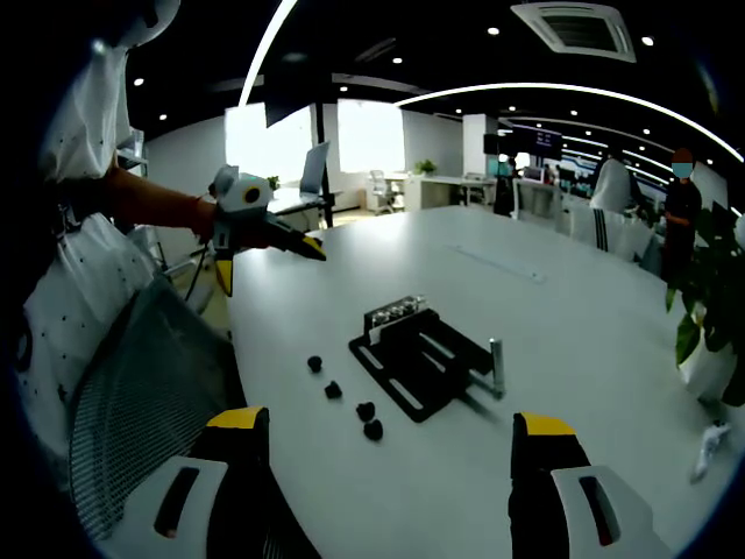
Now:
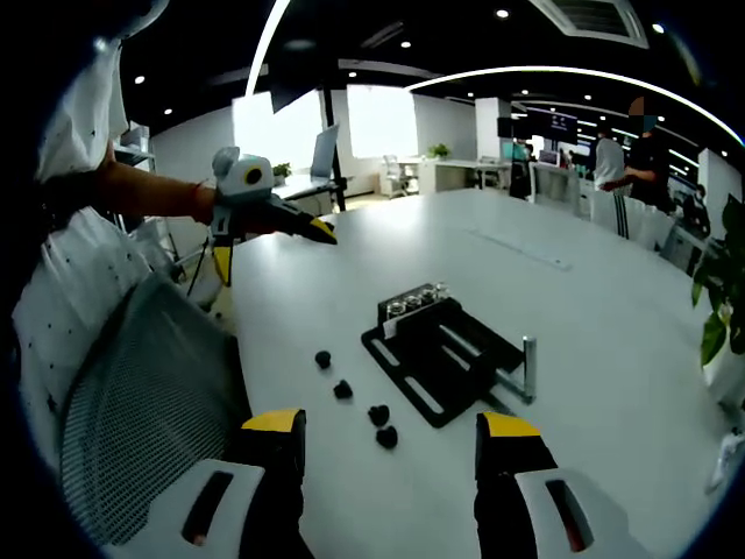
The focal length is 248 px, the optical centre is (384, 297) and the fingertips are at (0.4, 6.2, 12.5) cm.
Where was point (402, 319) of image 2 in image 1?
[385, 327]
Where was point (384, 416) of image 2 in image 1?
[370, 412]
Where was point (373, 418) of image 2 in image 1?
[360, 414]
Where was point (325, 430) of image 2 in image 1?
[317, 425]
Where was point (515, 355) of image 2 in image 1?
[488, 359]
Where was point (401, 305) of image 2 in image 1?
[384, 315]
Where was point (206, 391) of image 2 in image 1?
[204, 389]
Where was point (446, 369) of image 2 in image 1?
[425, 372]
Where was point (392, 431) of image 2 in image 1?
[378, 424]
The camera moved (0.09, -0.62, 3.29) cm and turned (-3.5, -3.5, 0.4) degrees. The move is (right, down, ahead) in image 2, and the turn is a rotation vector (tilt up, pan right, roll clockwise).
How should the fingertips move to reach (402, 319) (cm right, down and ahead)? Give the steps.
In image 1: (385, 327)
Lens distortion: small
With the camera's turn undone = (385, 327) rotated by (3.5, 3.5, -0.4) degrees = (400, 312)
Parallax in y = 312 - 319 = -7 px, too small to triangulate
Depth: about 26.3 cm
Right of the camera = (x - centre x) * depth / focal length = (402 - 384) * 26.3 / 248 = 1.9 cm
Down from the camera = (y - centre y) * depth / focal length = (319 - 297) * 26.3 / 248 = 2.3 cm
From the fingertips = (right, down, depth) - fingertips = (1.9, 2.3, 26.3) - (0.4, 6.2, 12.5) = (1.5, -3.9, 13.8) cm
Would closing now pinch that exact spot? no
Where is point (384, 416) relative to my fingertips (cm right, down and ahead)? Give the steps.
In image 1: (370, 412)
Lens distortion: small
With the camera's turn undone = (370, 412) rotated by (3.5, 3.5, -0.4) degrees = (386, 394)
Parallax in y = 394 - 416 = -22 px
Pixels from centre = 394 - 297 = 97 px
Depth = (focal length * move down - pixels from centre * move ahead) / parallax = (248 * (-0.62) - 97 * 3.29) / (-22) = (-153.76 - 319.13) / (-22) = -472.89 / (-22) = 21.5 cm
Right of the camera: about 0.0 cm
Down from the camera: about 11.2 cm
From the fingertips = (right, down, depth) - fingertips = (0.0, 11.2, 21.5) - (0.4, 6.2, 12.5) = (-0.4, 5.0, 9.0) cm
Would closing now pinch that exact spot? no
